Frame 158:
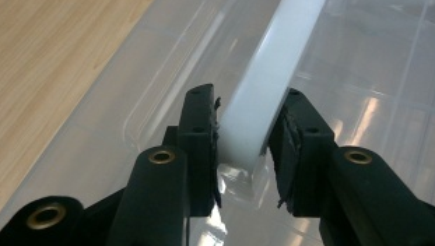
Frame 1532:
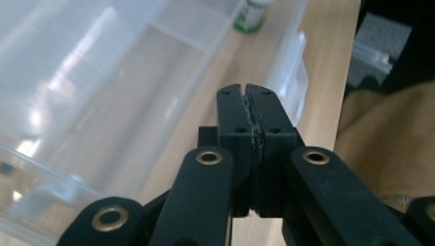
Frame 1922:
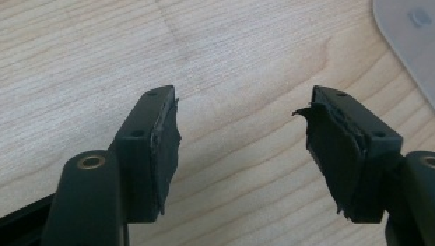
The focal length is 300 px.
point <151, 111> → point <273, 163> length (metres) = 0.063
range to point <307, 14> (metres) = 0.155
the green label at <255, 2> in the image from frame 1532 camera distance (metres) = 0.305
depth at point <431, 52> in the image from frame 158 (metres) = 0.366
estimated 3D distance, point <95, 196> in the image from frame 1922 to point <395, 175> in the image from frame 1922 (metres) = 0.070
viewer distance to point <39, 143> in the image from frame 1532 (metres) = 0.242
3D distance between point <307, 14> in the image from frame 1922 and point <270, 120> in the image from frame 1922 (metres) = 0.063
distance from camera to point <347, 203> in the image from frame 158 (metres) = 0.067
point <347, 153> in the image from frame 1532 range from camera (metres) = 0.323
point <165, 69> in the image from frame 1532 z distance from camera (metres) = 0.299
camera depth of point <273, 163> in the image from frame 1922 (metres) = 0.132
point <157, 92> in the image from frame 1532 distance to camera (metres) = 0.286
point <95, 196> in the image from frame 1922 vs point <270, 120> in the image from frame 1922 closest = point <95, 196> in the image from frame 1922
